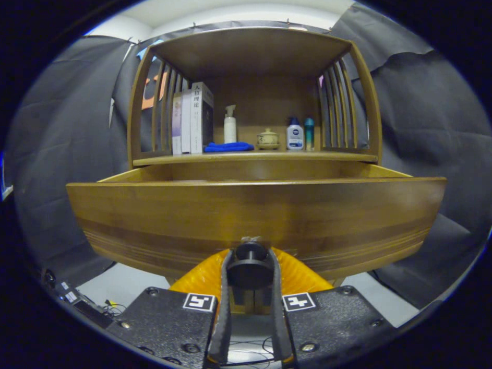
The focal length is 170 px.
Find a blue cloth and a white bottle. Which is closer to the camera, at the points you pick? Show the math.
Blue cloth: at (238, 146), depth ≈ 49.1 cm
White bottle: at (230, 121), depth ≈ 55.8 cm
Comparison: 49.1 < 55.8
Answer: blue cloth
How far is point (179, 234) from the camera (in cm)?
14.3
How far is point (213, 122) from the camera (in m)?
0.60
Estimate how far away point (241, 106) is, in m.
0.58
